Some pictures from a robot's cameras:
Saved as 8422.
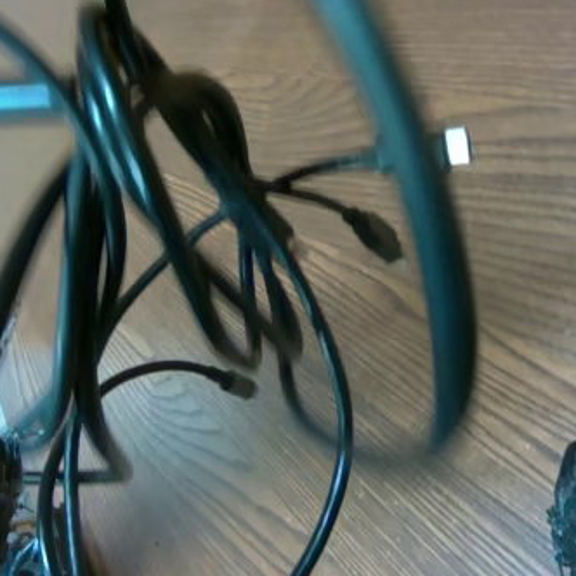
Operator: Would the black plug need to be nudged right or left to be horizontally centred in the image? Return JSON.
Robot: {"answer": "left"}
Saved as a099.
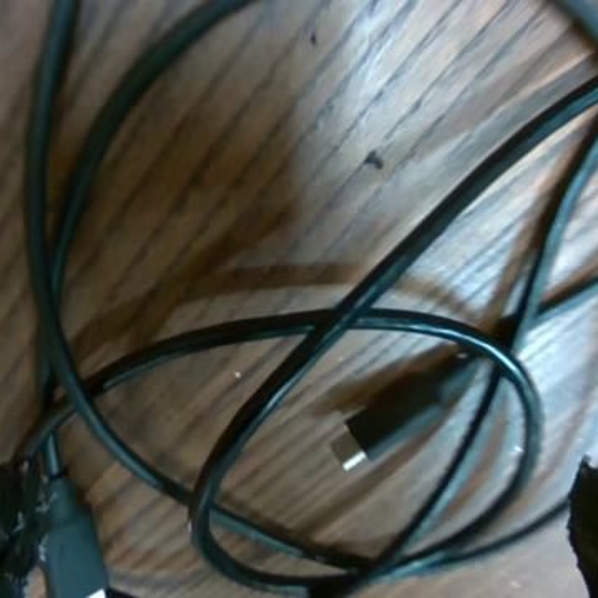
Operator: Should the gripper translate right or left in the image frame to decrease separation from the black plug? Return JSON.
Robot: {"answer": "right"}
